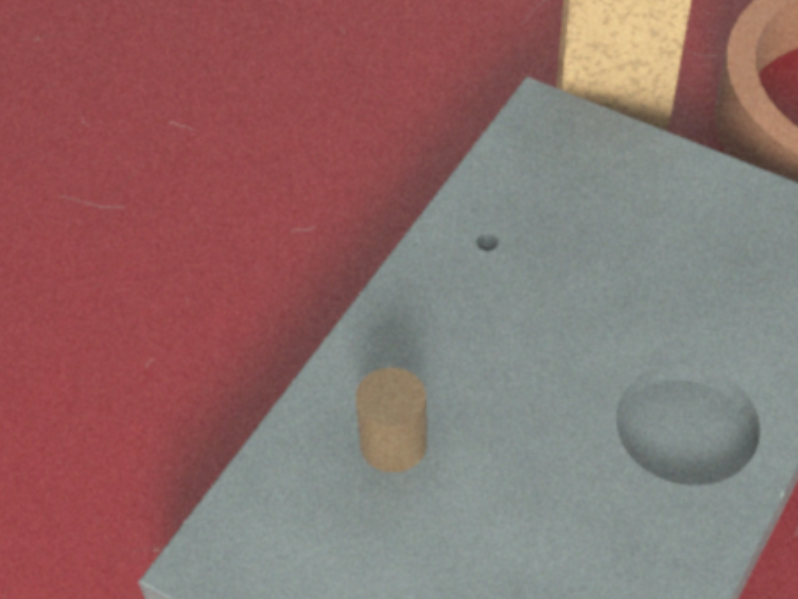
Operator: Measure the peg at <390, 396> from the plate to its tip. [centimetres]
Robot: approximately 2.1 cm
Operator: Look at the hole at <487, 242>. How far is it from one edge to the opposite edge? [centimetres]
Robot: approximately 0.6 cm
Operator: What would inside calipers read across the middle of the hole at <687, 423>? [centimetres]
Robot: approximately 3.5 cm
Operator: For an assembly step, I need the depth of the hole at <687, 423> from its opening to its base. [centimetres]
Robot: approximately 0.7 cm
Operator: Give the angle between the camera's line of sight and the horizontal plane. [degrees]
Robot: approximately 53°
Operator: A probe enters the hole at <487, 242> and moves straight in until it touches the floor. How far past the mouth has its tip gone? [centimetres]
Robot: approximately 0.6 cm
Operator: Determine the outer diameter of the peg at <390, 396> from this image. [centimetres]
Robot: approximately 1.7 cm
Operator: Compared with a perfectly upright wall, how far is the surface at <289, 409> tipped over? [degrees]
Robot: approximately 90°
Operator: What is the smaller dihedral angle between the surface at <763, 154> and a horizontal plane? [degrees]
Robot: approximately 90°
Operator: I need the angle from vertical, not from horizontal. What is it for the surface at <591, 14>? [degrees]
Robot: approximately 0°
